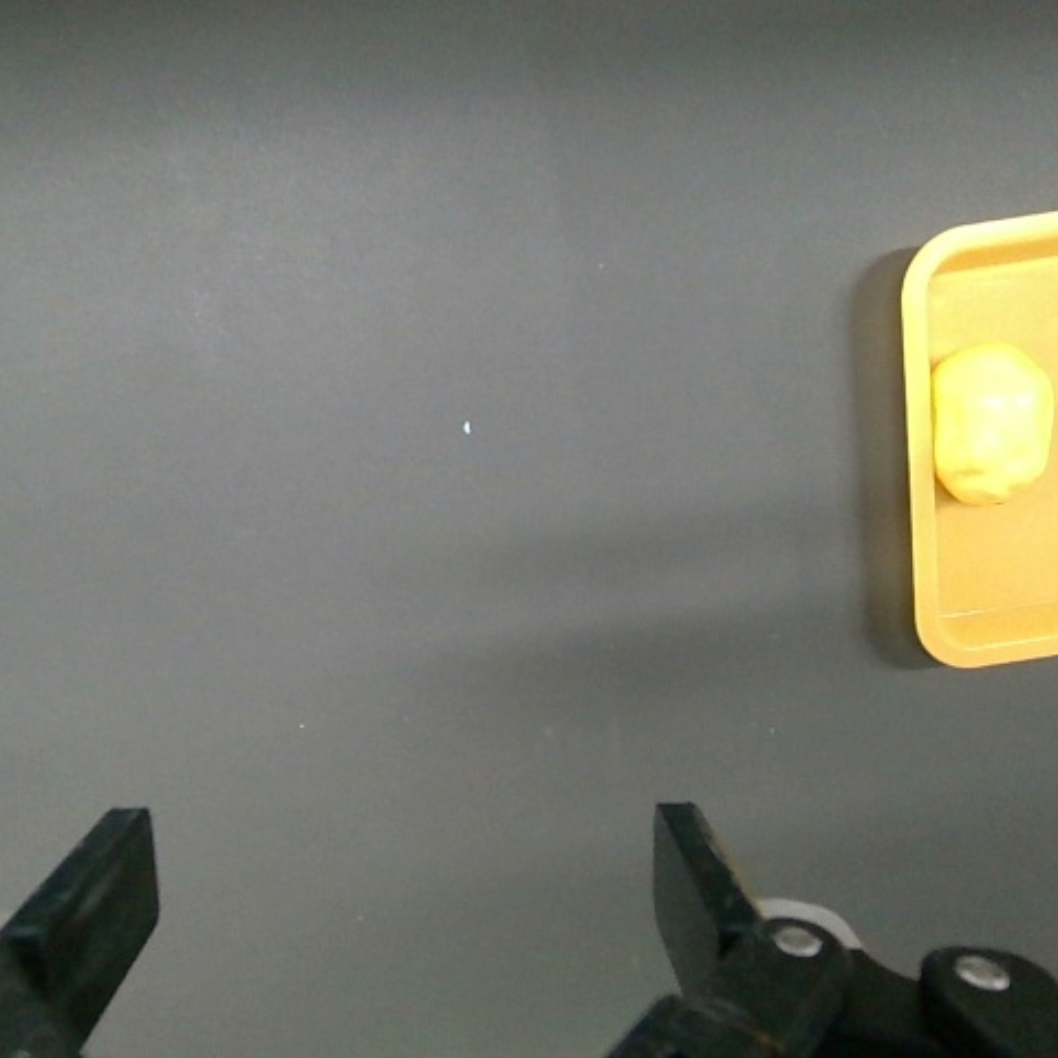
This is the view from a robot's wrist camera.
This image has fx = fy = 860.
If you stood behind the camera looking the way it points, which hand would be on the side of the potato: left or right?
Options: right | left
right

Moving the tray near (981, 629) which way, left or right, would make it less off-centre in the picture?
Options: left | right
left

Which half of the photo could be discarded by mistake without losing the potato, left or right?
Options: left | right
left

